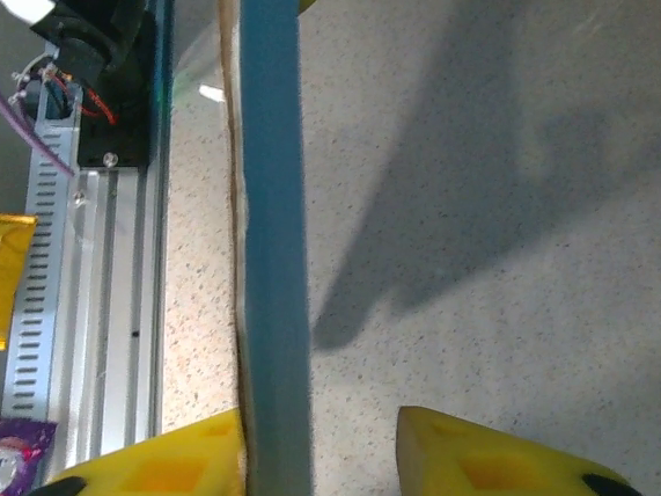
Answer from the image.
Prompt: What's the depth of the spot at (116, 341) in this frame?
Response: ~426 millimetres

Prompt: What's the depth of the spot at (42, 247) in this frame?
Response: ~443 millimetres

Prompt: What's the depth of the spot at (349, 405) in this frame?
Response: ~434 millimetres

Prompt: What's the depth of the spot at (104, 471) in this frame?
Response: ~64 millimetres

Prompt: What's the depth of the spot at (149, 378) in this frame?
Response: ~420 millimetres

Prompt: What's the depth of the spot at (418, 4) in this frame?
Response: ~578 millimetres

